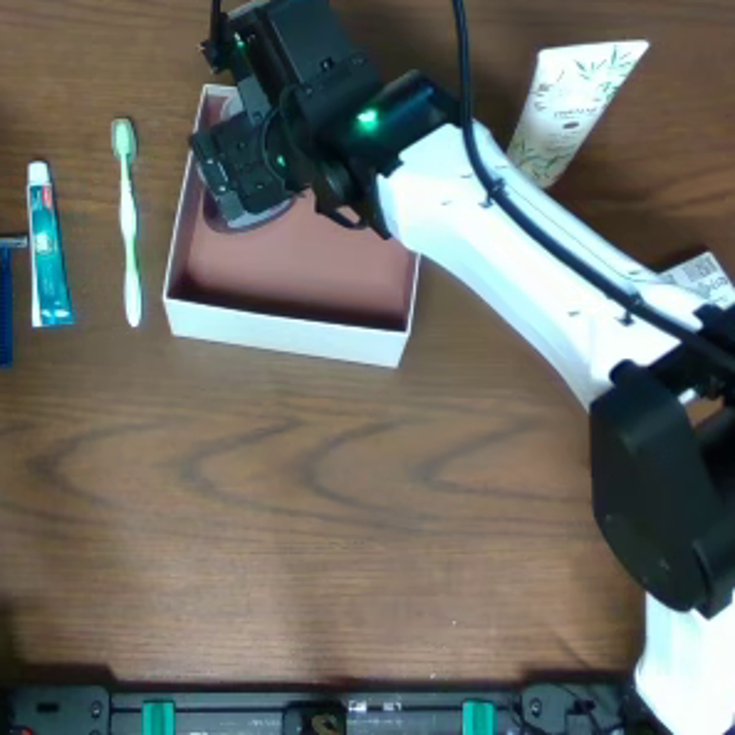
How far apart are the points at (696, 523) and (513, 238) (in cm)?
15.2
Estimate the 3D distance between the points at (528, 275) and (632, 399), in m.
0.083
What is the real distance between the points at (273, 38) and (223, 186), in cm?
15.5
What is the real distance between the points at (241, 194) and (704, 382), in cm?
35.2
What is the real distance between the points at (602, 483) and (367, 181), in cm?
19.7
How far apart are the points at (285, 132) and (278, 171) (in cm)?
4.0
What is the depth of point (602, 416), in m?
0.469
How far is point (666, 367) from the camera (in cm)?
48.1
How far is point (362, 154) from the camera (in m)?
0.597
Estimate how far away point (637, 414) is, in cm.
46.3
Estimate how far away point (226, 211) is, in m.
0.801
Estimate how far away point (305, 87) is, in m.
0.650
